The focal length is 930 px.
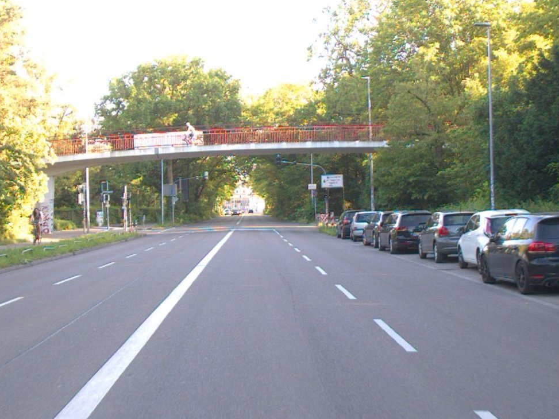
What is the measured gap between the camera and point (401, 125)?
54446 millimetres

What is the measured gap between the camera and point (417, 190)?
54.2 metres

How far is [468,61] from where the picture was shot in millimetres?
73853

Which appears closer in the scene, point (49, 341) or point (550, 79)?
point (49, 341)

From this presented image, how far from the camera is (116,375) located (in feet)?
28.2

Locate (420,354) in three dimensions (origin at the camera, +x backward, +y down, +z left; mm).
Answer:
(-9940, 1475, -1499)

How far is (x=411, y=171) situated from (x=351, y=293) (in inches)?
1485

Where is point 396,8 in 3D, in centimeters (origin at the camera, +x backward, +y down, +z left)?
(-7658, -1579, -963)

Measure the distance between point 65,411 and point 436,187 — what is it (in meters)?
49.4

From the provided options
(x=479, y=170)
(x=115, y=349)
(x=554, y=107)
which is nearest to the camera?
(x=115, y=349)

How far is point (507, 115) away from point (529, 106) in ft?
11.6

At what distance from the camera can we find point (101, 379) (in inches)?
328

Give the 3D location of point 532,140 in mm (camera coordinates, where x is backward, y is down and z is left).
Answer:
(-34706, -2449, -9423)

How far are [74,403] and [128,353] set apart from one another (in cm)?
247

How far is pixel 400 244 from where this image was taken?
108 feet

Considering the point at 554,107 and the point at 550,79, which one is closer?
the point at 554,107

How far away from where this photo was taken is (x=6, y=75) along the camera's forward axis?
52975mm

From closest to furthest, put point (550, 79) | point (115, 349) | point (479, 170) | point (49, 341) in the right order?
point (115, 349) → point (49, 341) → point (550, 79) → point (479, 170)

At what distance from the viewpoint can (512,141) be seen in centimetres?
3731

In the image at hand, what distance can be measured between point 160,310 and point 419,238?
17340 mm

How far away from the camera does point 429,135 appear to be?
194 feet

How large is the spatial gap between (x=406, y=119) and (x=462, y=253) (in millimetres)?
30340

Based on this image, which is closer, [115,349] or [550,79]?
[115,349]
